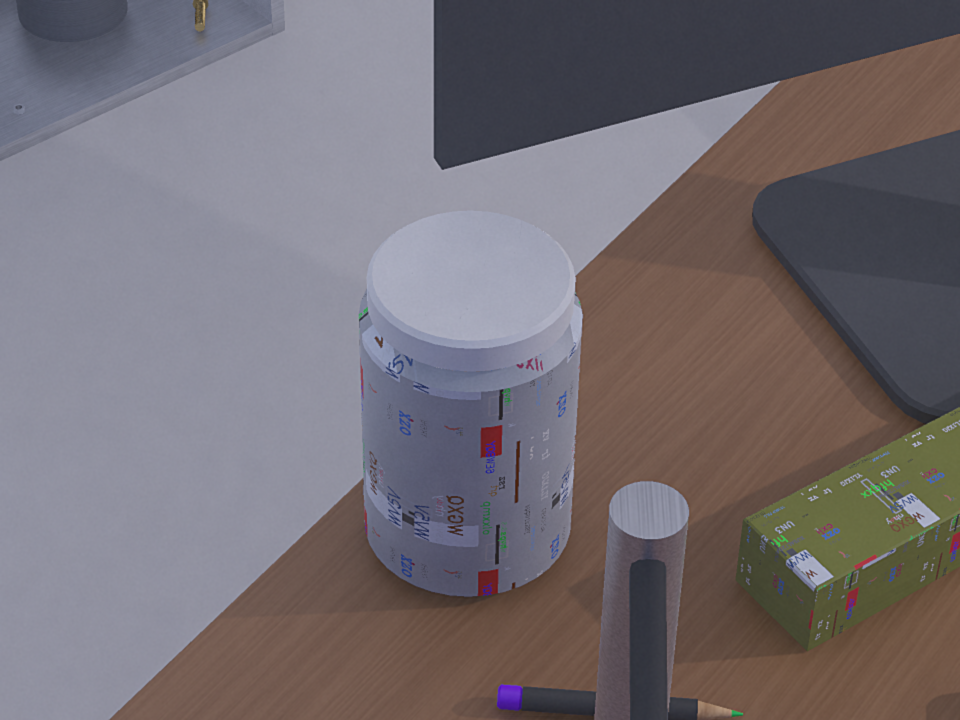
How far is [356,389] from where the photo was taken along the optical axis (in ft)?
6.604

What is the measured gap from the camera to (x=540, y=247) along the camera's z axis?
0.887 metres

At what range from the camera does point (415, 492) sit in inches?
35.51

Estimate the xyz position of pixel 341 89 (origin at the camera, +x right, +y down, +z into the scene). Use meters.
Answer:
(-0.133, -0.259, 2.316)

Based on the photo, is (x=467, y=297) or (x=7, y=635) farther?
(x=7, y=635)

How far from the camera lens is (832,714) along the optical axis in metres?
0.902

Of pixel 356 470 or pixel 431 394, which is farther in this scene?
pixel 356 470

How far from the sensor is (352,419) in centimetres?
198.7

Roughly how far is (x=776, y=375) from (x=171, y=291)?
1.137m

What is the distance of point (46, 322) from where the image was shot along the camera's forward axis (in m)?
2.069

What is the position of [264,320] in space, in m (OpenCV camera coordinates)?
(-0.185, -0.034, 2.074)

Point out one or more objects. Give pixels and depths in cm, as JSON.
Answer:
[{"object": "pen", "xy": [587, 700], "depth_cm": 89.4}]

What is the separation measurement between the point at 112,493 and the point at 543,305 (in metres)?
1.111

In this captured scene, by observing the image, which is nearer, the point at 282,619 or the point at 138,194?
the point at 282,619

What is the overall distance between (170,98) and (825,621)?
1.491 metres

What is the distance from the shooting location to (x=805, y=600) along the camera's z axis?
909 millimetres

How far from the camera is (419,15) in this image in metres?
2.408

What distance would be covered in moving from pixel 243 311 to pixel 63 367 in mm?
163
